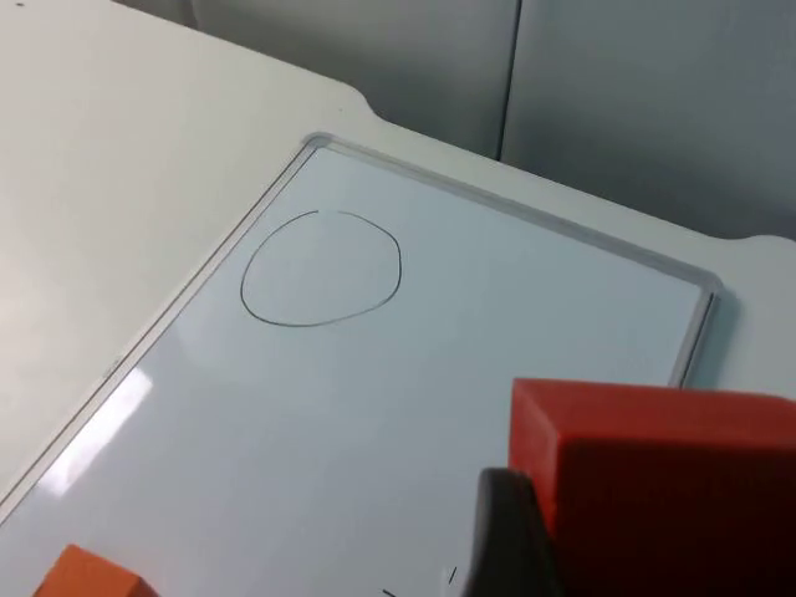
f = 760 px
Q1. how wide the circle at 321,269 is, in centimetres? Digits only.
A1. 13.0

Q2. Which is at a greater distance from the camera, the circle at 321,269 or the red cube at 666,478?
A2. circle

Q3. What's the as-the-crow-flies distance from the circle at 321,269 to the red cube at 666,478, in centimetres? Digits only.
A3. 54.5

